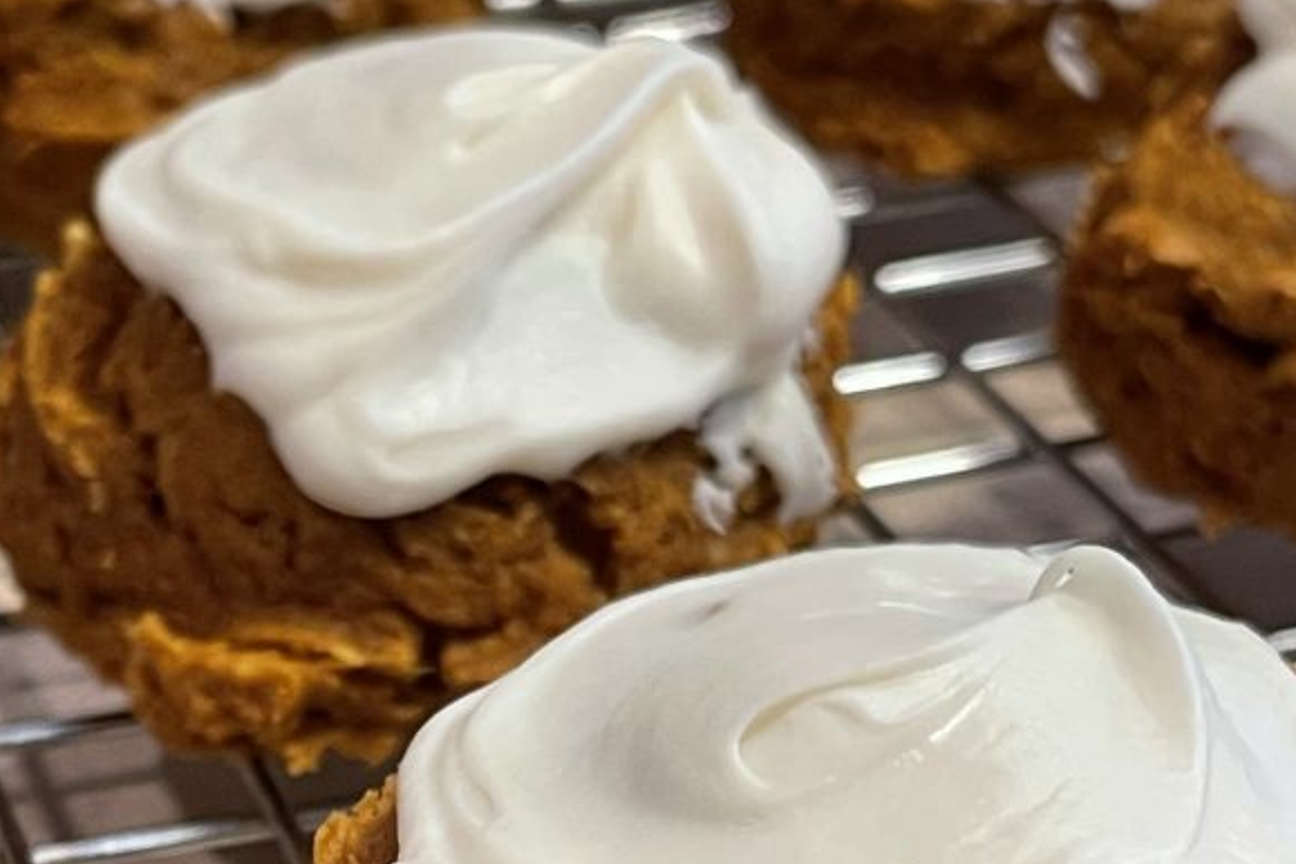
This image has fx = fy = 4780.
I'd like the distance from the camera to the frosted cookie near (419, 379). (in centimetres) 28.0 centimetres
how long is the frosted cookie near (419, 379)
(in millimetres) 54 millimetres
